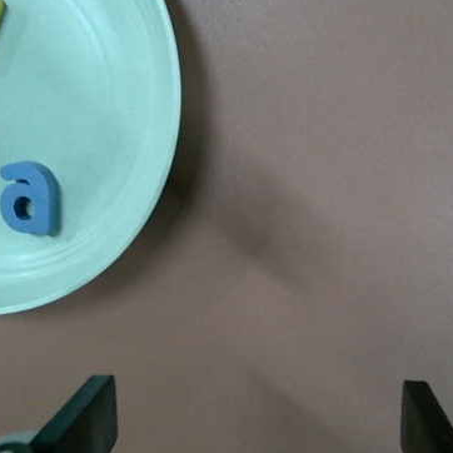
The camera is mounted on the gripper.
Operator: How far am I from the green plate at (155,76), measured at the fingertips in centimeters? Leave out the unit.
Robot: 14.2
